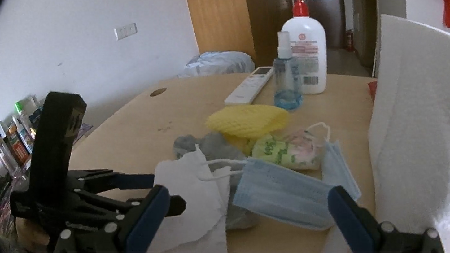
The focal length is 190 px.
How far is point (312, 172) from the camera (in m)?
0.198
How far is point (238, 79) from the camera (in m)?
0.467
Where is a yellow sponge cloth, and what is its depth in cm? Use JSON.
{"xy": [251, 121], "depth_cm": 24.4}
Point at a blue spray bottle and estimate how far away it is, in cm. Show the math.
Location: (288, 96)
Opposite edges: (273, 71), (298, 70)
Size in pixels = sqrt((298 - 273)^2 + (71 - 70)^2) = 25 px
Actual size: about 3.8 cm
Depth = focal length * actual size / size in pixels = 190 * 3.8 / 25 = 28.9 cm
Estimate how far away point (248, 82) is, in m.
0.390
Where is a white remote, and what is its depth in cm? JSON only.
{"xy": [245, 93], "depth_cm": 34.9}
